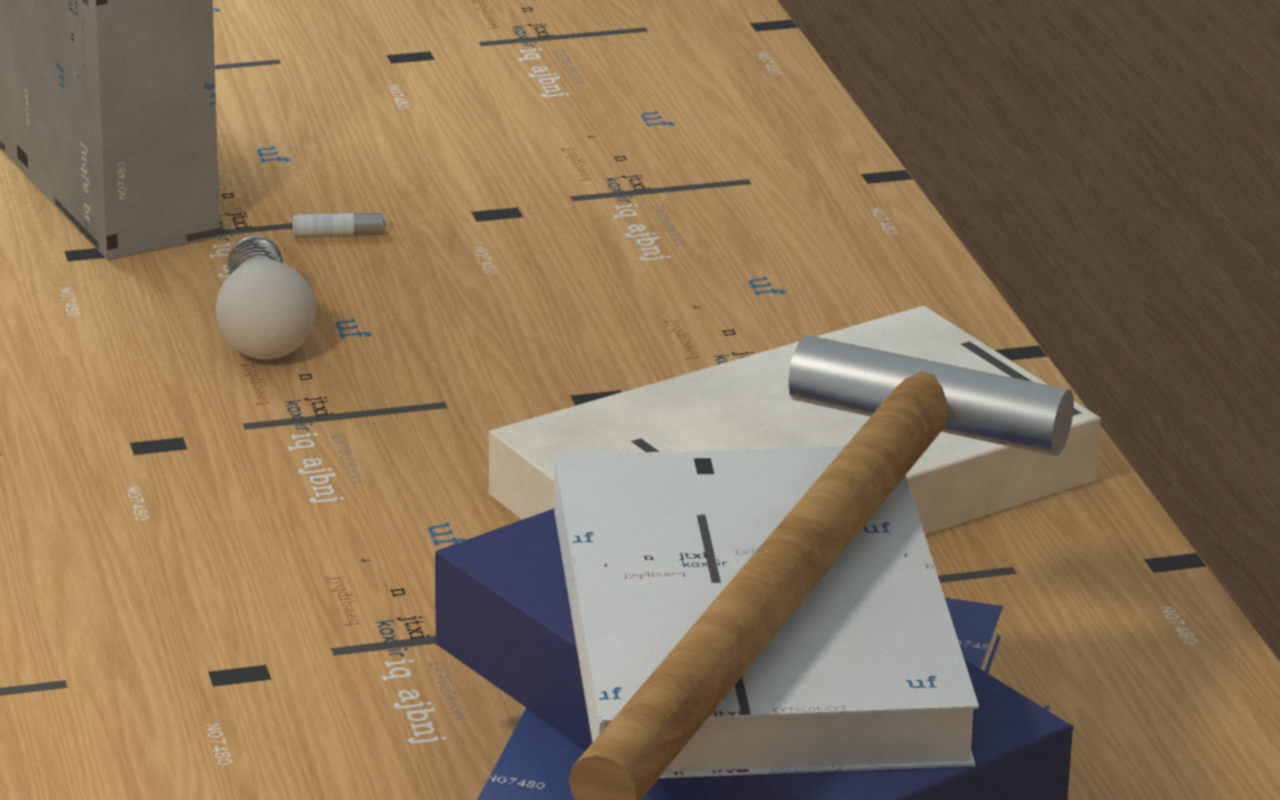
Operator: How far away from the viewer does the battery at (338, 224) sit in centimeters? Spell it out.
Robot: two hundred thirteen centimetres
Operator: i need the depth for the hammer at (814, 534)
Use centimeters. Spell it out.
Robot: one hundred sixty-one centimetres
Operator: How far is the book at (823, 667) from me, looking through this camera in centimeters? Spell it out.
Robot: one hundred fifty-seven centimetres
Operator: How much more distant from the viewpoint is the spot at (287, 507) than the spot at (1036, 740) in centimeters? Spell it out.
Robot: thirty-two centimetres
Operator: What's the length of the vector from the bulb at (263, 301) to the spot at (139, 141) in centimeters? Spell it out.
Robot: fourteen centimetres
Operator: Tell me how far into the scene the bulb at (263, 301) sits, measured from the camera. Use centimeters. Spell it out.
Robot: one hundred ninety-nine centimetres
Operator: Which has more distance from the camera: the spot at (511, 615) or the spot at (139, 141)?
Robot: the spot at (139, 141)
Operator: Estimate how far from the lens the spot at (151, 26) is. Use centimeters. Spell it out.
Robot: two hundred seven centimetres
